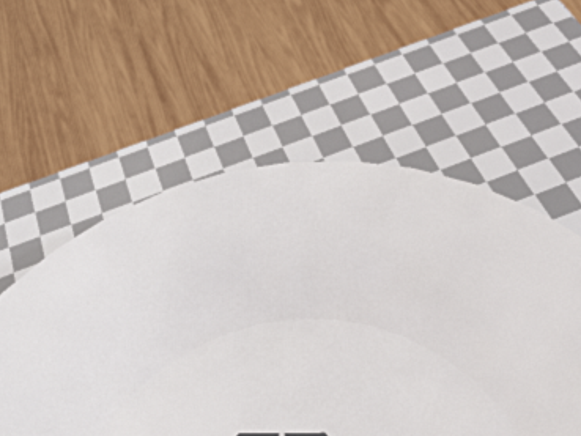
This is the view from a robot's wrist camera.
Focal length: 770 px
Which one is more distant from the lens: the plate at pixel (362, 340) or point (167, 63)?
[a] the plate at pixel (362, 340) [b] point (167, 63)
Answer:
[b] point (167, 63)
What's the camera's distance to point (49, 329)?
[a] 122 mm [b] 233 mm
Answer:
[b] 233 mm
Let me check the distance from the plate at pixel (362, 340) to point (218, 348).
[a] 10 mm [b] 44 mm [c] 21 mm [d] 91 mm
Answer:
[b] 44 mm
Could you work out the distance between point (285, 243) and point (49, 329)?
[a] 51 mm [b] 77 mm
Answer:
[b] 77 mm
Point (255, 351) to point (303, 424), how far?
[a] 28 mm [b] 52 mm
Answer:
[a] 28 mm
